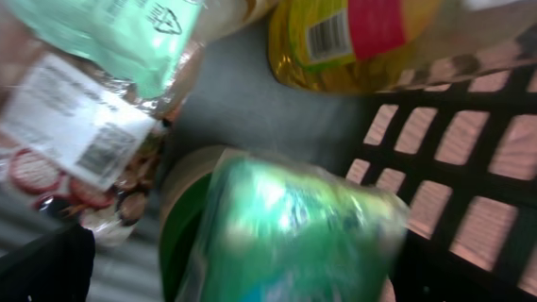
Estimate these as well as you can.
Prompt: To pan the camera from the mint-green packet at <112, 10> toward the yellow bottle at <349, 23>, which way should it turn, left or right?
Response: Right

Prompt: To bring the mint-green packet at <112, 10> horizontally closer to the yellow bottle at <349, 23>, is moving it rightward in the image the wrong way?
Response: No

